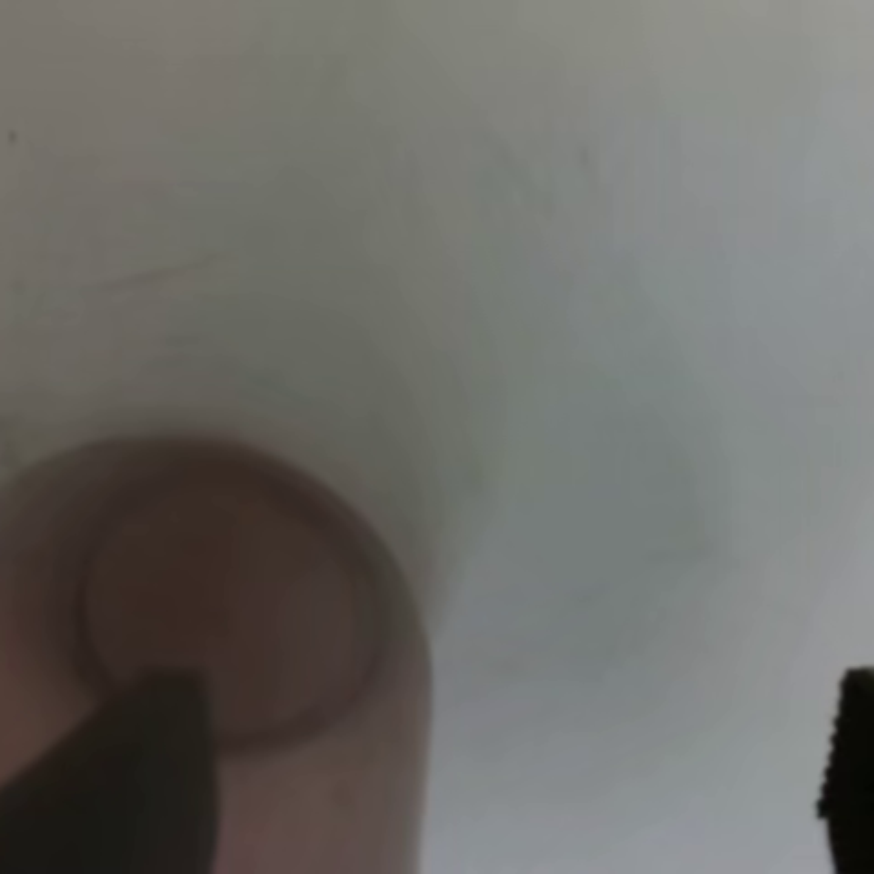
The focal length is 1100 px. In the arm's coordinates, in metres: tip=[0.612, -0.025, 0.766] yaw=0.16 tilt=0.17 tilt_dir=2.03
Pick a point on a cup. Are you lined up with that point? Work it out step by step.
Cup: at (255, 603)
Going straight down, the gripper lands at: (515, 591)
Error right in the picture: about -0.037 m
Error up in the picture: about -0.001 m
Picture right, in the arm's axes = (cos(yaw), sin(yaw)) = (cos(0.16), sin(0.16)) = (0.987, 0.159)
Picture up, in the arm's axes = (-sin(yaw), cos(yaw)) = (-0.159, 0.987)
Move = error right * picture right + error up * picture up = -0.037 * (0.987, 0.159) + (-0.001) * (-0.159, 0.987) = (-0.036, -0.007) m
Target = tip + move = (0.612, -0.025) + (-0.036, -0.007) = (0.576, -0.032) m
Length of the move = sqrt((-0.036)^2 + (-0.007)^2) = 0.037 m
Lined up (within 0.02 m)? 0.037 >= 0.02, so no
